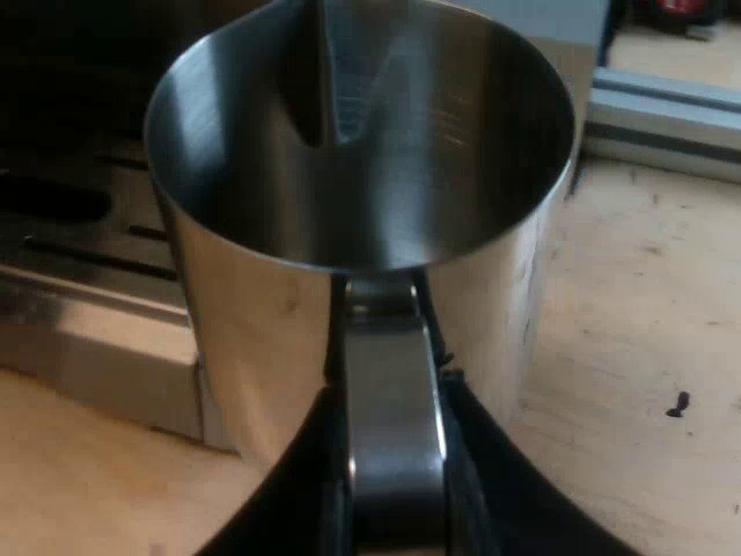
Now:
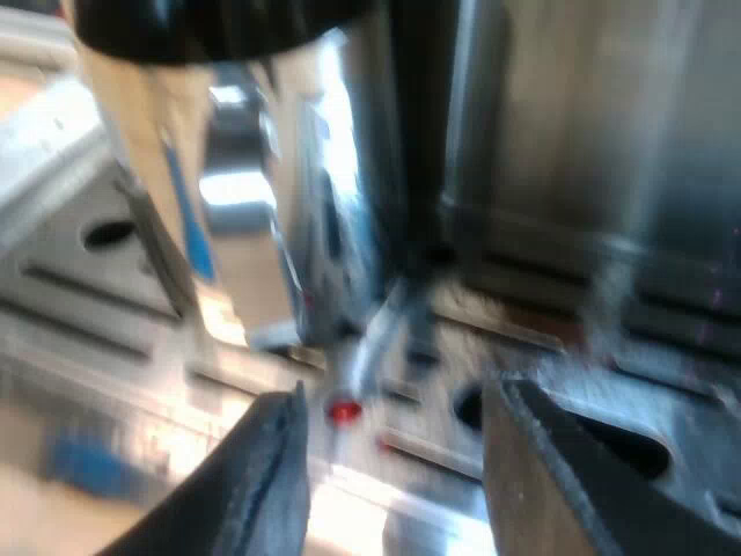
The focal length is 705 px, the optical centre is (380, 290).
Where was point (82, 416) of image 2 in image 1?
out of view
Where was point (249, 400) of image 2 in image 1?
out of view
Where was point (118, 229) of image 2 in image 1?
out of view
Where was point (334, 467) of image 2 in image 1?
out of view
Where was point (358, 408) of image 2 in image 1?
out of view
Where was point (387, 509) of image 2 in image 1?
out of view
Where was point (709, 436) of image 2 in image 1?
[142, 198]
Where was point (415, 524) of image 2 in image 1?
out of view
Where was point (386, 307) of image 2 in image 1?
out of view
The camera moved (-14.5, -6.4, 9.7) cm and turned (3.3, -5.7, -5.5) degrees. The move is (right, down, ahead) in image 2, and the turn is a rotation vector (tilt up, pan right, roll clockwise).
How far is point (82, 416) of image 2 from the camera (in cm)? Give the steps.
In image 1: out of view, so can't triangulate
Estimated depth: about 20.1 cm
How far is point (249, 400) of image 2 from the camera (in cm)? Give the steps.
In image 1: out of view, so can't triangulate
Estimated depth: about 19.8 cm
